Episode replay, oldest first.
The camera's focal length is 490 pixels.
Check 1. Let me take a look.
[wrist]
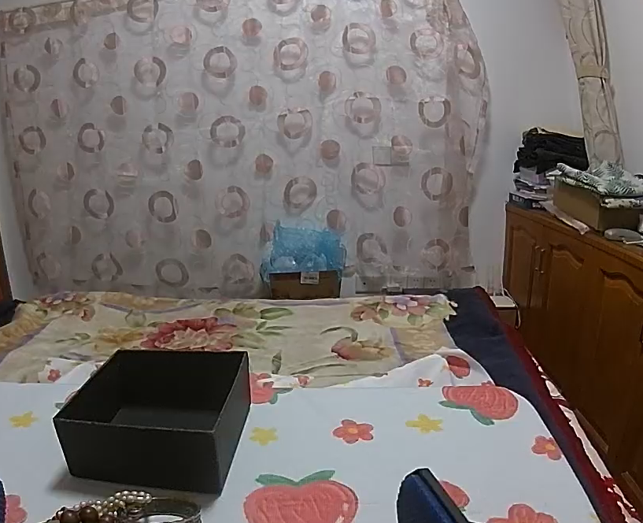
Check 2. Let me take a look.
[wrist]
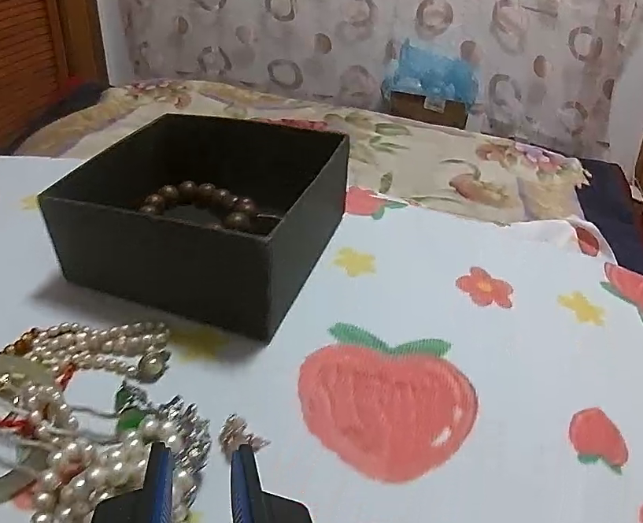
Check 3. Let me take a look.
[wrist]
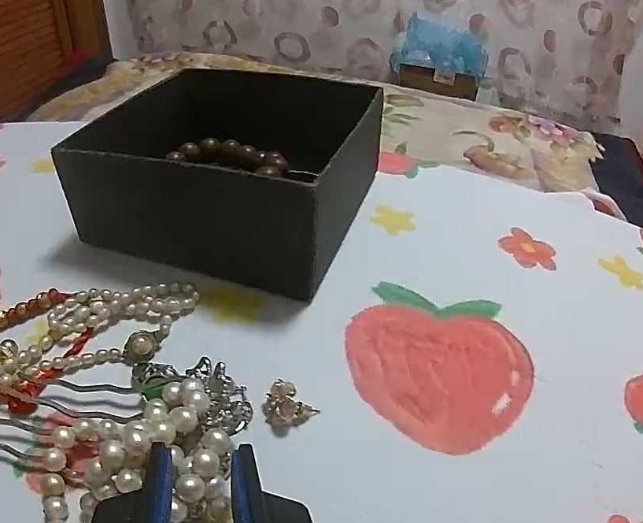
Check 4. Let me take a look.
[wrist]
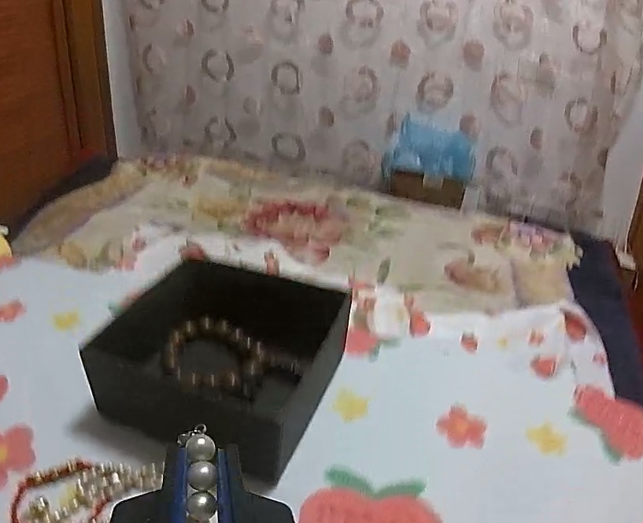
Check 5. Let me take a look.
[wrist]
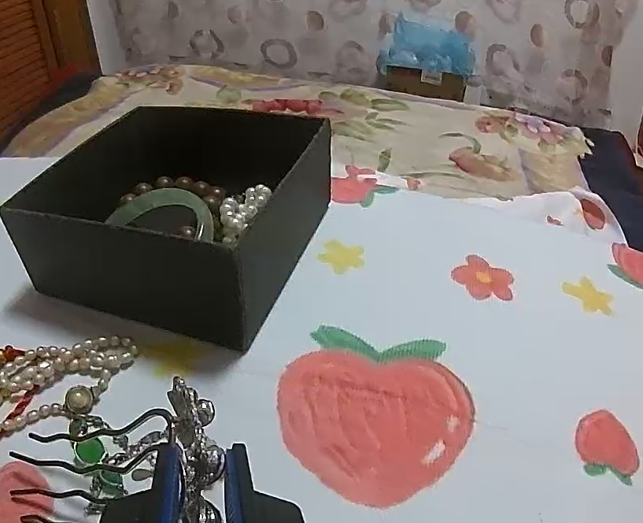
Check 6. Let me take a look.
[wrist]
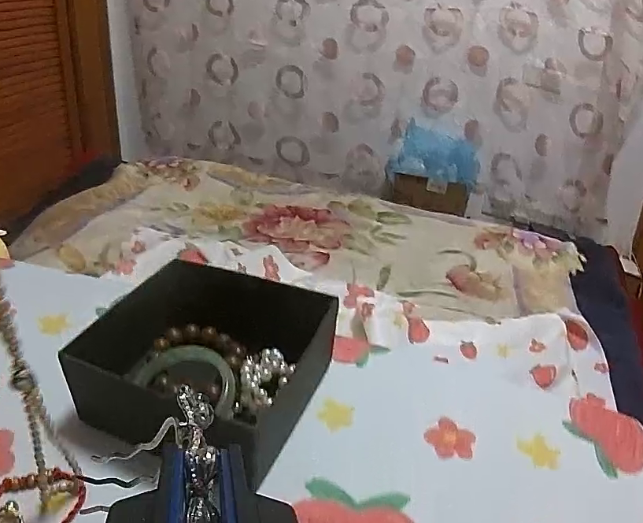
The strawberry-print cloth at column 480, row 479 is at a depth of 0.26 meters.
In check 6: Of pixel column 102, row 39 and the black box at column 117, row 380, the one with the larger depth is pixel column 102, row 39.
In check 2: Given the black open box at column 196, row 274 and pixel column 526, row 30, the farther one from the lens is pixel column 526, row 30.
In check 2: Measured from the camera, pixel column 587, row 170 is 1.22 meters away.
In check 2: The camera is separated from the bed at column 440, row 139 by 1.24 meters.
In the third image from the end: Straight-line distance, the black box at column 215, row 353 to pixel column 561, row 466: 0.26 meters.
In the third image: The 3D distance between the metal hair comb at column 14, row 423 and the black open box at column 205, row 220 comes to 0.11 meters.
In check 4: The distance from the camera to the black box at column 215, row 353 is 0.34 meters.
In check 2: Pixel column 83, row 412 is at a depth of 0.18 meters.
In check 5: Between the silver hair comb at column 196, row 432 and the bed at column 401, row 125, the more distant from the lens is the bed.
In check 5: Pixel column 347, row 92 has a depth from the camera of 1.28 meters.
